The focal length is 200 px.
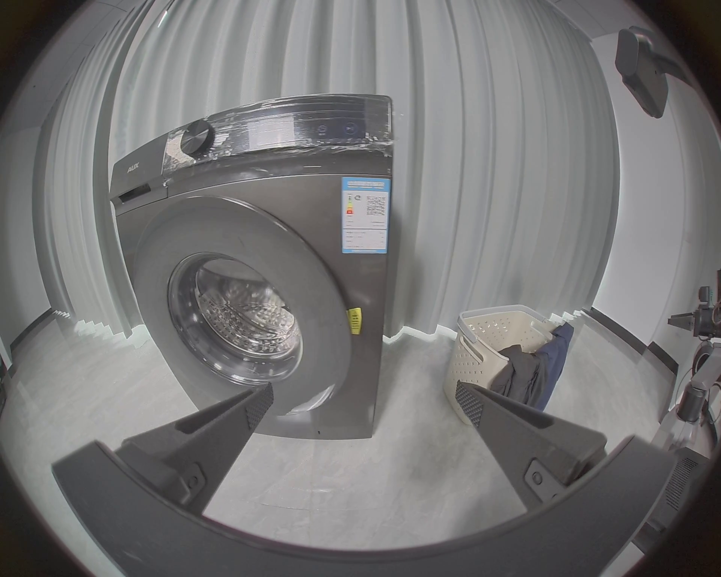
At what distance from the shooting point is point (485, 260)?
0.956m

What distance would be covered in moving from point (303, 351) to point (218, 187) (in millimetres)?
303

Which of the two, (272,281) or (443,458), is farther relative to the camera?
(443,458)

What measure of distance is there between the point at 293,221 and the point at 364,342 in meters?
0.241

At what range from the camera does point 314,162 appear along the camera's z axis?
23.2 cm

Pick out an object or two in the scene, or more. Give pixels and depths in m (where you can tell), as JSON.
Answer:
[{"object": "cream laundry basket", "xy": [491, 335], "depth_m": 0.685}, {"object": "navy blue garment", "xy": [558, 357]}, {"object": "dark grey front-loading washing machine", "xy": [255, 263], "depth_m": 0.262}]

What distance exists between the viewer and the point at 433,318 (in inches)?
39.86

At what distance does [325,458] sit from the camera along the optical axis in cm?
47.5

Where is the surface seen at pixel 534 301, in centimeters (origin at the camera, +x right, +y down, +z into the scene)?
(119.3, 9.1, 105.1)

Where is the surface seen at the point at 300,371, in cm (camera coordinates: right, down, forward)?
(-11.3, 16.0, 34.9)

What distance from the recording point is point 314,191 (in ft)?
0.818

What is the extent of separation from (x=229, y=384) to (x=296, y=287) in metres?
0.322

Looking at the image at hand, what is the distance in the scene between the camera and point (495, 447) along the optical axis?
2.23 inches

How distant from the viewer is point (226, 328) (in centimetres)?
42.1

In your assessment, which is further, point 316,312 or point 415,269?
point 415,269

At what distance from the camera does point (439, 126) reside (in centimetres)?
66.1

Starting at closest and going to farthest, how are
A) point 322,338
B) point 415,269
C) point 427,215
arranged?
point 322,338 → point 427,215 → point 415,269
